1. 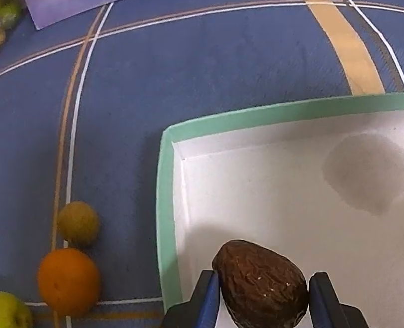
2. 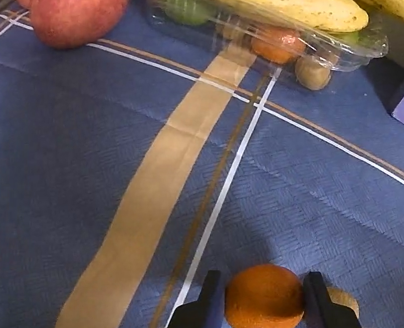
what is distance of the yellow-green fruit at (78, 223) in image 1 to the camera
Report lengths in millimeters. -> approximately 155 mm
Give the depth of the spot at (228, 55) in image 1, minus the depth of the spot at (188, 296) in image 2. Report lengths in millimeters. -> 84 mm
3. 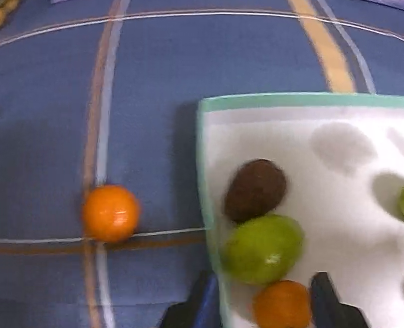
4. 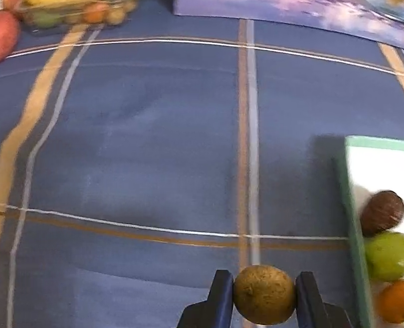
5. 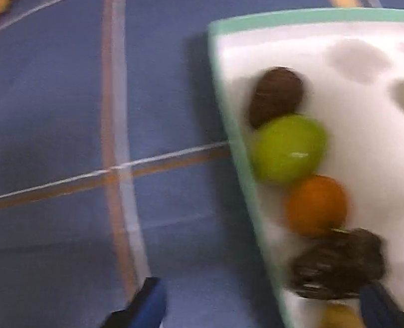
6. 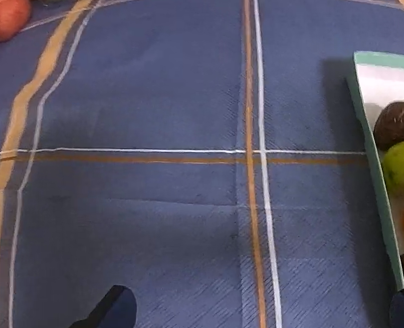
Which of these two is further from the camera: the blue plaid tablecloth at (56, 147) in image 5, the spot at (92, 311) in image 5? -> the blue plaid tablecloth at (56, 147) in image 5
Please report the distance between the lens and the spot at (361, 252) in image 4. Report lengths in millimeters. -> approximately 187 mm
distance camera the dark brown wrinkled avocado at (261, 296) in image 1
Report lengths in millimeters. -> approximately 98 mm
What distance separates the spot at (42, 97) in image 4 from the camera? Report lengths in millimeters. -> approximately 302 mm
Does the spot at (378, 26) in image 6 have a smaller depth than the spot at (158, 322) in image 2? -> no
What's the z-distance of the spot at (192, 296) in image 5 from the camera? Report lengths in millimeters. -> approximately 164 mm
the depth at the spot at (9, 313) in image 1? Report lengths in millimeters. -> approximately 130 mm
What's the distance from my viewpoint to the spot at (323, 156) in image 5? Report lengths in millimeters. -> approximately 158 mm
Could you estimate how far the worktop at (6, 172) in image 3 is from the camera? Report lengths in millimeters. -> approximately 212 mm
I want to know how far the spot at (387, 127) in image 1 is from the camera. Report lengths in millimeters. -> approximately 166 mm
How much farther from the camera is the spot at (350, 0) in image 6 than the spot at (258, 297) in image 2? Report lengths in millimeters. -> 196 mm
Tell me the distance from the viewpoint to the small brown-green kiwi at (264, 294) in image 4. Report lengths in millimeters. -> approximately 100 mm
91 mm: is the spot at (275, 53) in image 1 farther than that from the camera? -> yes
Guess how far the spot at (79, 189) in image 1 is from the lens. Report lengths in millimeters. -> approximately 185 mm
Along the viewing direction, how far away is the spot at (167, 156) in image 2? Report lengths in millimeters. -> approximately 165 mm
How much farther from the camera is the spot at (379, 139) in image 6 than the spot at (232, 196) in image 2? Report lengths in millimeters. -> 37 mm
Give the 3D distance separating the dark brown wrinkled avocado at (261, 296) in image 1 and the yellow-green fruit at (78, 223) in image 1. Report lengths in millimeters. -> approximately 106 mm
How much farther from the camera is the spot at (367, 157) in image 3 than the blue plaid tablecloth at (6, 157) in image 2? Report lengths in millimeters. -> 69 mm
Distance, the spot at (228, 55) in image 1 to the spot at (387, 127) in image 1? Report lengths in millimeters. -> approximately 121 mm
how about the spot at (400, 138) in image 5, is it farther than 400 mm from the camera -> no
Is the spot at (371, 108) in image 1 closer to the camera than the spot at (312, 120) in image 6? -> yes
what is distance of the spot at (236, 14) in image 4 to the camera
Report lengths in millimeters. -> approximately 373 mm
